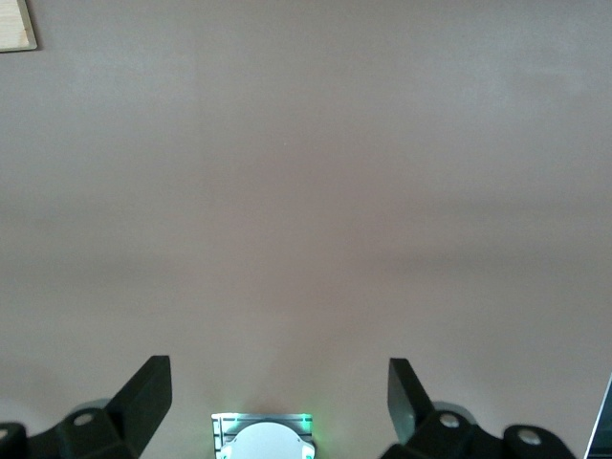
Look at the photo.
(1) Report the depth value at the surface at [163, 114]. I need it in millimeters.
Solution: 554 millimeters
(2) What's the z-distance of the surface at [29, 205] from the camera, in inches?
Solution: 23.3 inches
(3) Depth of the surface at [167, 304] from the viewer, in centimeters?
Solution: 65.0 centimeters
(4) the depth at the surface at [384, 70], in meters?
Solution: 0.540 meters
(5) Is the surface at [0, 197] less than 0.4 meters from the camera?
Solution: no
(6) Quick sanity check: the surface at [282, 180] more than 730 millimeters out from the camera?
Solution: no
